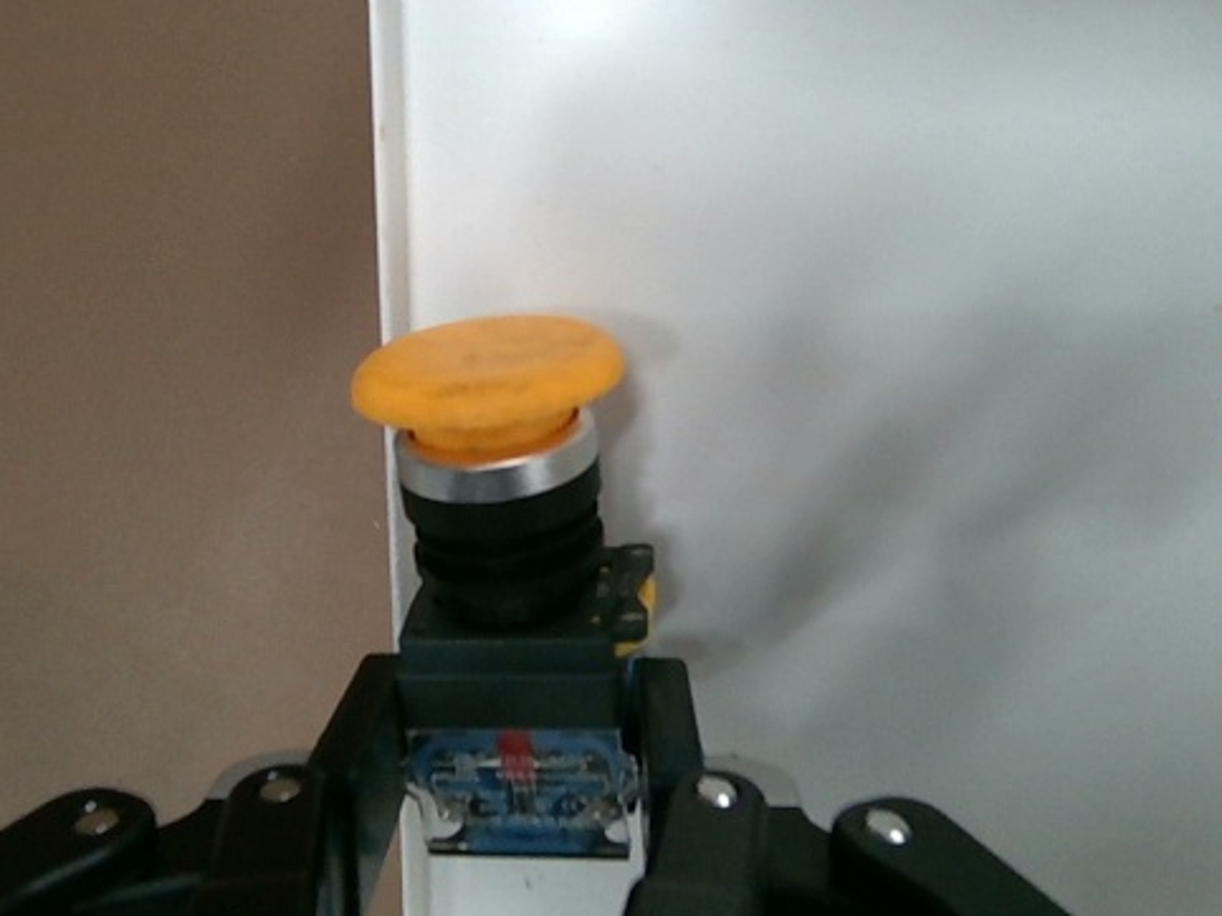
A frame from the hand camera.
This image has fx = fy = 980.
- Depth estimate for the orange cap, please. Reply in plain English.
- It's 5.2 inches away.
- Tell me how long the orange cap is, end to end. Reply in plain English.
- Estimated 1.5 inches.
